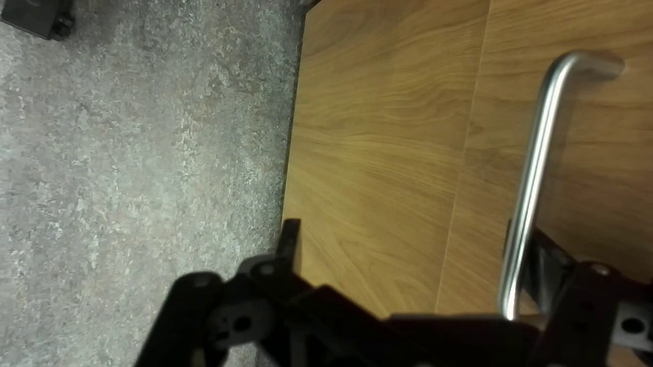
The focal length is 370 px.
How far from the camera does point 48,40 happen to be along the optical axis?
0.66 meters

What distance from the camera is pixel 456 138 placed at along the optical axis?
29.2cm

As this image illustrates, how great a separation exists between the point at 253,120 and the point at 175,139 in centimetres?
17.2

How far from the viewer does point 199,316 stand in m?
0.09

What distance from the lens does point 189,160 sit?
2.688 feet

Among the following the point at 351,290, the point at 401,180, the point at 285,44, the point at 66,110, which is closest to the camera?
the point at 401,180

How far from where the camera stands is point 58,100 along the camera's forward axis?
0.72 m

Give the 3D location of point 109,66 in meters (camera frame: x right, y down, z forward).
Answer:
(-0.429, -0.233, 0.737)

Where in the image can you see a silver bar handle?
(533, 163)

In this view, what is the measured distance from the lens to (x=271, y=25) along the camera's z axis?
82.5cm

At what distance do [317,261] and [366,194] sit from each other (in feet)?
0.66

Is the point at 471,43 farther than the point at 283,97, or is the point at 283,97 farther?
the point at 283,97

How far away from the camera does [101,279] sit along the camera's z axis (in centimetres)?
79.7

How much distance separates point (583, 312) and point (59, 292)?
0.94 meters

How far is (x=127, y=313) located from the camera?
2.721 feet

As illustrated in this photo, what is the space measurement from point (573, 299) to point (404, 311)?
26.3cm

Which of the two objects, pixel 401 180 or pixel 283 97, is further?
pixel 283 97

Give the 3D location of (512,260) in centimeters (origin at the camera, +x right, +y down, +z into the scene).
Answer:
(7.4, 3.1, 15.0)
